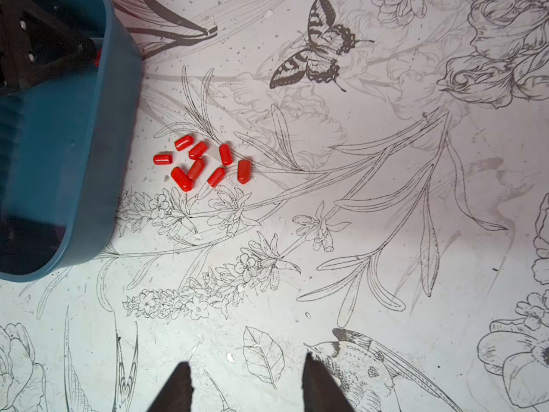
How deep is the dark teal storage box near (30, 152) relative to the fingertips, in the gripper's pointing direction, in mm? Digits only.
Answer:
252
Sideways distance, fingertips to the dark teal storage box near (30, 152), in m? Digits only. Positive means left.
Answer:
0.244
